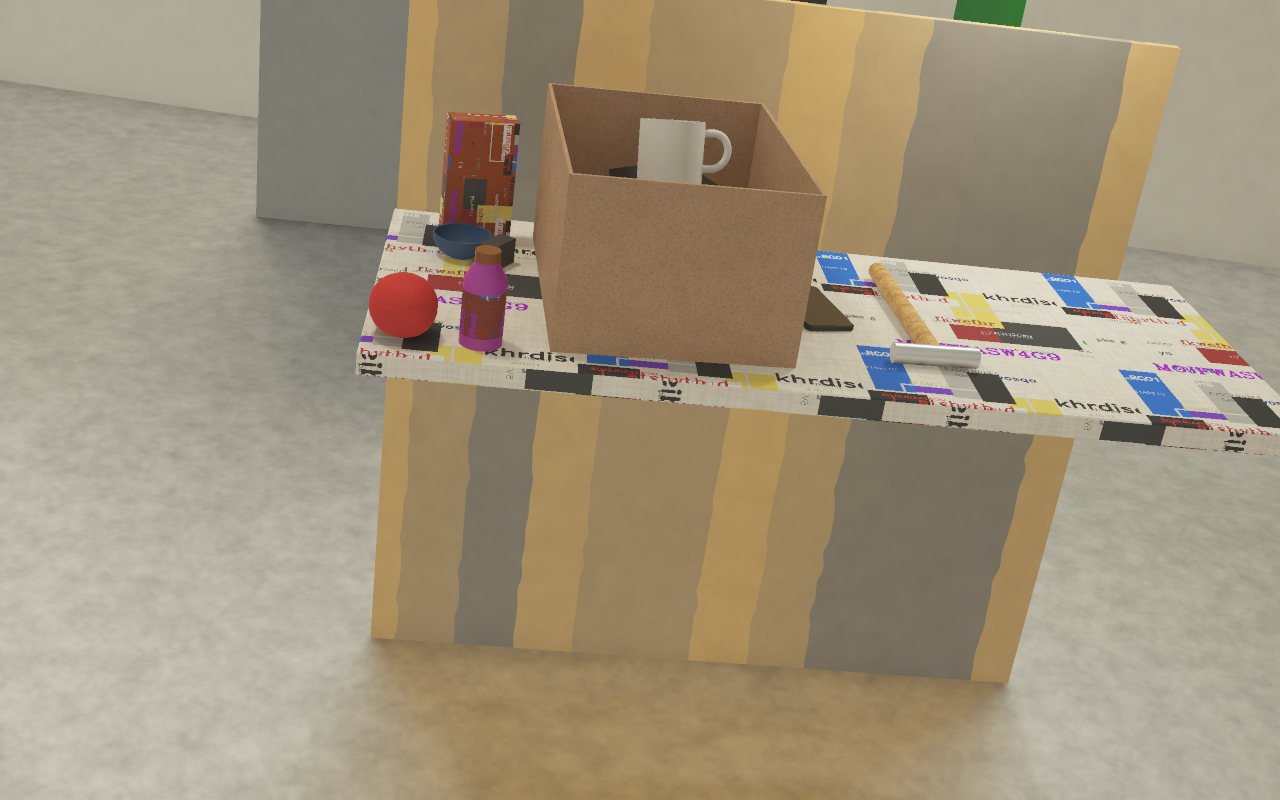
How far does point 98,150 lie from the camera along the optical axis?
506.7 cm

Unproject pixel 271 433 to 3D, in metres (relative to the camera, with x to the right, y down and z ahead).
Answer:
(-0.817, 0.074, 3.475)

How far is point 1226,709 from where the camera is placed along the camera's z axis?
2.958 metres

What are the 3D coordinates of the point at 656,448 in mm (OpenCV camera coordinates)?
(28, 83, 2689)

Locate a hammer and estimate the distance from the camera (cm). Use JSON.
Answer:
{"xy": [918, 331], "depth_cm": 200.7}

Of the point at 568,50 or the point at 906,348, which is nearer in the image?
the point at 906,348

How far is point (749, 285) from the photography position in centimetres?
185.0

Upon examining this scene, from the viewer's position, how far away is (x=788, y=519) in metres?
2.765

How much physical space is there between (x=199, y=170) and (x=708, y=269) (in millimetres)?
3558

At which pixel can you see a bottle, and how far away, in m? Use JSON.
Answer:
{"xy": [483, 301], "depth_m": 1.807}

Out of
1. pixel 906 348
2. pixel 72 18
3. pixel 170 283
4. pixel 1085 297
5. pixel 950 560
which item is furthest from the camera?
pixel 72 18

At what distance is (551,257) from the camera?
1.917m

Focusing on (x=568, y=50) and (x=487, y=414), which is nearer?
(x=568, y=50)

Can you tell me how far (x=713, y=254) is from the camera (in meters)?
1.828

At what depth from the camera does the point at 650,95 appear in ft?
7.026

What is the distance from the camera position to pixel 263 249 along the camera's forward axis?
4.465 m

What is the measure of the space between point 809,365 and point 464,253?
0.490 metres

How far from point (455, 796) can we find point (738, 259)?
1088mm

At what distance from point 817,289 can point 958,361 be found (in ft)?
0.857
